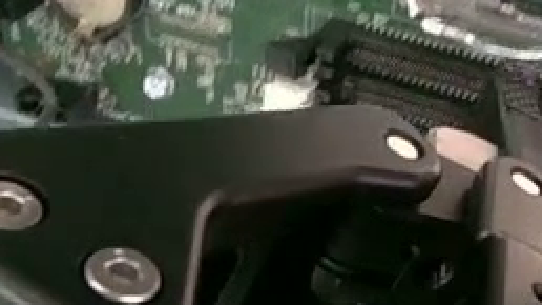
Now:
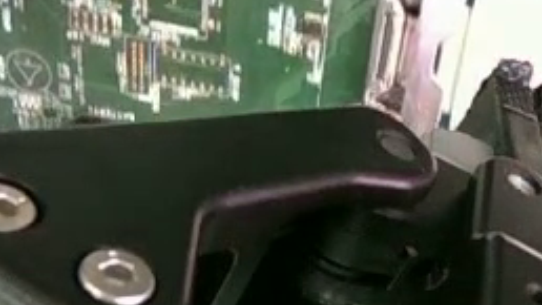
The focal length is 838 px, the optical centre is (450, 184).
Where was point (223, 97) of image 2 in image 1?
out of view
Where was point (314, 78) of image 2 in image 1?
out of view
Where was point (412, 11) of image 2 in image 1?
out of view
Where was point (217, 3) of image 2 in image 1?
out of view
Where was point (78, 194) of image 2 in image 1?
on the gripper
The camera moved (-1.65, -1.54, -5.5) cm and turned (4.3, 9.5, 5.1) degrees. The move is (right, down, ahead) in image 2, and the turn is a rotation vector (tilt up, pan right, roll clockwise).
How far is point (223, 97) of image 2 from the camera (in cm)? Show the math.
Same point in image 1: out of view, so can't triangulate
Depth ≈ 22.1 cm
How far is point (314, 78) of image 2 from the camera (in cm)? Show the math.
Same point in image 1: out of view, so can't triangulate
Depth ≈ 21.6 cm
